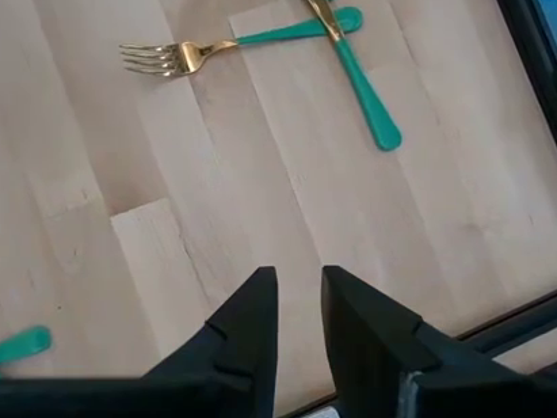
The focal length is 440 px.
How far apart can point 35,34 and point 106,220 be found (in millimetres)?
155

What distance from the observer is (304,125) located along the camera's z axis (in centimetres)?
36.3

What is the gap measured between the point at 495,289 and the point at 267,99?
24.6 cm

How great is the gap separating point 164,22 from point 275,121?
0.119 m

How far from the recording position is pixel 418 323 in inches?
2.98

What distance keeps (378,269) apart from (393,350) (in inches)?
11.85

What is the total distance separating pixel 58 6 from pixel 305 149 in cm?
22.4

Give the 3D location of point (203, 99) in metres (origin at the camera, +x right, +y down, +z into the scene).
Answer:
(-0.059, -0.087, 0.350)

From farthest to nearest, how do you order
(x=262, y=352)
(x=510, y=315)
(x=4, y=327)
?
(x=510, y=315)
(x=4, y=327)
(x=262, y=352)

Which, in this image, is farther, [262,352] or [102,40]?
[102,40]

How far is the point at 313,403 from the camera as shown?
0.336 m

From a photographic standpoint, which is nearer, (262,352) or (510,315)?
(262,352)

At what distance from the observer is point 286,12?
0.372m

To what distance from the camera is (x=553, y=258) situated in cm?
38.8

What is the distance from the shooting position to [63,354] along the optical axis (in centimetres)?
30.9

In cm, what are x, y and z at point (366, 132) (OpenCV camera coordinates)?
(7.3, -6.4, 37.2)

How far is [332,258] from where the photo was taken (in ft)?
1.161

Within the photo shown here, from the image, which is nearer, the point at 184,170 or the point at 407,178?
the point at 184,170

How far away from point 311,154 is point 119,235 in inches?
6.39

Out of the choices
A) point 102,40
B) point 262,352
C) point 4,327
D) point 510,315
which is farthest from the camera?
point 510,315

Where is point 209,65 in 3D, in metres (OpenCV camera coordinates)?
(-0.056, -0.115, 0.355)

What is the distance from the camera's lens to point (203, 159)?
1.131 feet

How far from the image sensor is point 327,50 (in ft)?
1.229
